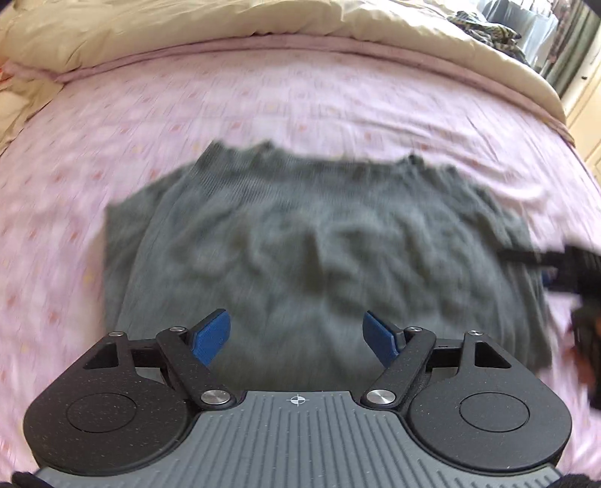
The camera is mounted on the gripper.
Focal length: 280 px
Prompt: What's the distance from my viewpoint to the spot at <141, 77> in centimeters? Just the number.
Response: 39.4

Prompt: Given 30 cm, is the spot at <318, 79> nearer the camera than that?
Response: No.

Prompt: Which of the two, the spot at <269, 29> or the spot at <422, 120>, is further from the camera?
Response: spot at <269, 29>

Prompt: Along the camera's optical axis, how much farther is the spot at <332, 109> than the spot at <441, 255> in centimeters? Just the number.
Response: 12.2

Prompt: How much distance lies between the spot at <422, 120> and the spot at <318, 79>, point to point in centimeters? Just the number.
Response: 17.9

